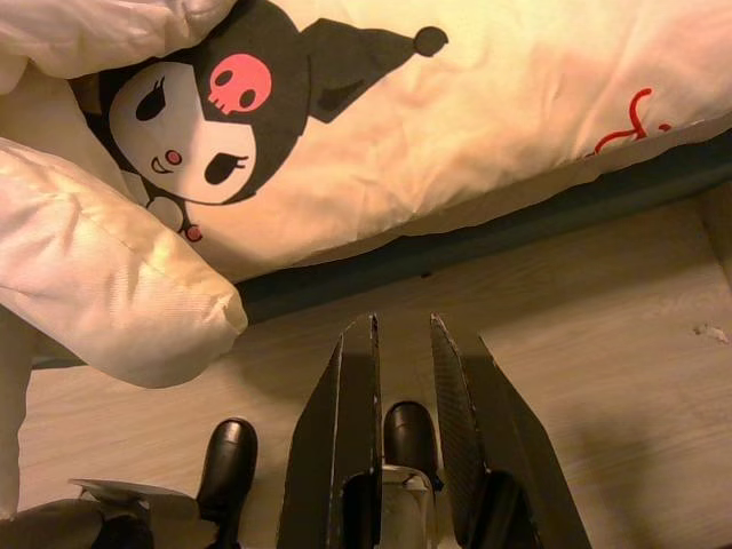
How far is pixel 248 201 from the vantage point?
28.8 centimetres

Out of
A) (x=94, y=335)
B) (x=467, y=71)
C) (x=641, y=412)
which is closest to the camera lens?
(x=94, y=335)

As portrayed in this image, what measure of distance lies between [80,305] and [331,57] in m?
0.197

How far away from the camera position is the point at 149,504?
42.8 centimetres

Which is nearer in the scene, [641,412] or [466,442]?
[466,442]

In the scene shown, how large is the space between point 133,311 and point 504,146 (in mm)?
212

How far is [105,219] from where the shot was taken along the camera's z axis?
0.580 ft

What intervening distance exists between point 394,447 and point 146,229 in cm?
56.6

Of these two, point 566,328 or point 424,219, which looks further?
point 566,328

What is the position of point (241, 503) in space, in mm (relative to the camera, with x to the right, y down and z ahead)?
(-174, 328, 665)

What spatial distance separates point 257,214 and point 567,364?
0.590 m

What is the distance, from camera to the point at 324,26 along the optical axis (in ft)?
0.940

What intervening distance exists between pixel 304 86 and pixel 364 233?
96 mm

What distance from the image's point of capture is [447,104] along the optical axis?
26.8 centimetres

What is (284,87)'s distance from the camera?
0.284 m

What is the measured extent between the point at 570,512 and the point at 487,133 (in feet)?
0.781

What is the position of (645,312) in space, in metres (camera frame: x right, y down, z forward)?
(0.432, 0.063, 0.722)

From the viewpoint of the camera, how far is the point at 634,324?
72.0 cm

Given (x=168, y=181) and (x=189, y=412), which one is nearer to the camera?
(x=168, y=181)

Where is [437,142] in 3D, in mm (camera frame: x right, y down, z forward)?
(42, -75, 271)

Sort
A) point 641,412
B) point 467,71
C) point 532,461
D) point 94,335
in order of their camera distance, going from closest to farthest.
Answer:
point 532,461
point 94,335
point 467,71
point 641,412

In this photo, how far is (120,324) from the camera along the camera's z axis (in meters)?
0.179

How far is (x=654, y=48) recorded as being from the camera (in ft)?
0.850
